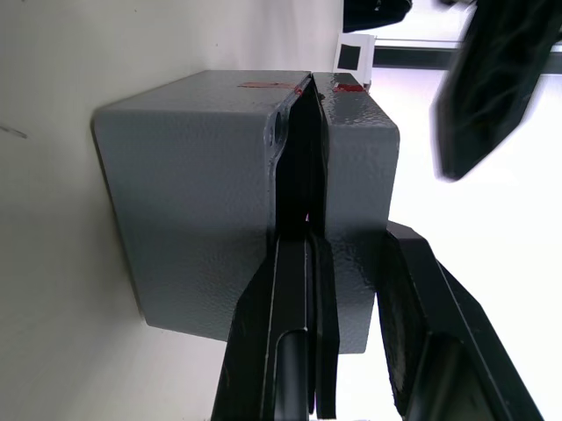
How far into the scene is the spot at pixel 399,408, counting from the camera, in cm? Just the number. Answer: 7
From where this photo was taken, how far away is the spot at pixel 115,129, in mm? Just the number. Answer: 77
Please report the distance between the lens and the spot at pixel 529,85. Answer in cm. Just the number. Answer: 11
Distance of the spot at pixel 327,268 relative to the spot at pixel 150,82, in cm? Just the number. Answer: 7
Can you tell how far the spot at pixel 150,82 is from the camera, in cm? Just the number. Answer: 10
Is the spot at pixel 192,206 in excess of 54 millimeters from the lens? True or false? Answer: True
